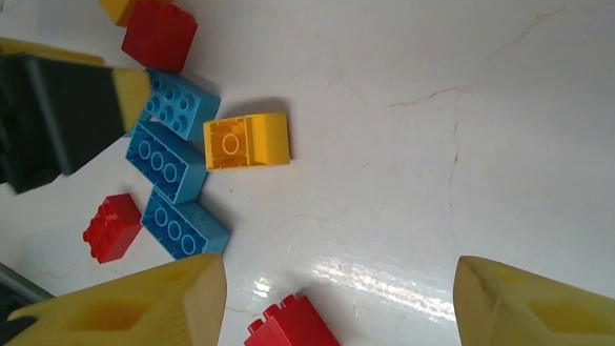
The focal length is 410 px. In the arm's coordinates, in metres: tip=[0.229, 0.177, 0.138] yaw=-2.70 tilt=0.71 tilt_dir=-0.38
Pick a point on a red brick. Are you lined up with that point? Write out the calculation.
Red brick: pixel (295, 344)
Spot straight below the gripper: (467, 203)
Offset right in the image: about -0.083 m
Offset up in the image: about -0.079 m
Image right, in the arm's axes = (cos(yaw), sin(yaw)) = (cos(-2.70), sin(-2.70)) = (-0.904, -0.427)
Image up, in the arm's axes = (-sin(yaw), cos(yaw)) = (0.427, -0.904)
Move = offset right * image right + offset up * image up = -0.083 * (-0.904, -0.427) + (-0.079) * (0.427, -0.904) = (0.041, 0.107) m
Target = tip + move = (0.229, 0.177) + (0.041, 0.107) = (0.270, 0.284) m
Distance to move = sqrt(0.041^2 + 0.107^2) = 0.115 m
Lined up (within 0.02 m)? 0.115 >= 0.02, so no
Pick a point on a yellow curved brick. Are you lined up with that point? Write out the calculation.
Yellow curved brick: pixel (248, 142)
Spot straight below the gripper: (467, 203)
Offset right in the image: about -0.121 m
Offset up in the image: about 0.029 m
Image right, in the arm's axes = (cos(yaw), sin(yaw)) = (cos(-2.70), sin(-2.70)) = (-0.904, -0.427)
Image up, in the arm's axes = (-sin(yaw), cos(yaw)) = (0.427, -0.904)
Move = offset right * image right + offset up * image up = -0.121 * (-0.904, -0.427) + 0.029 * (0.427, -0.904) = (0.122, 0.025) m
Target = tip + move = (0.229, 0.177) + (0.122, 0.025) = (0.351, 0.202) m
Distance to move = sqrt(0.122^2 + 0.025^2) = 0.125 m
Lined up (within 0.02 m)? 0.125 >= 0.02, so no
